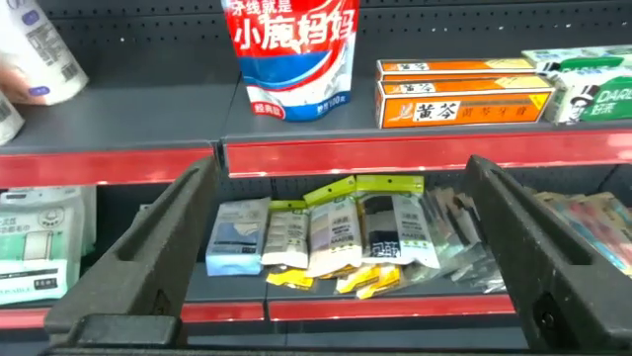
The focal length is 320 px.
* **estimated depth of point (427, 212):** 79 cm
* **point (200, 317) z distance from camera:** 68 cm
* **more distant of point (555, 75) / point (103, 234):** Point (103, 234)
* **lens-to-point (422, 244) distance:** 67 cm
* **point (379, 73) depth (from camera):** 39 cm
* **point (493, 284) depth (from camera):** 75 cm
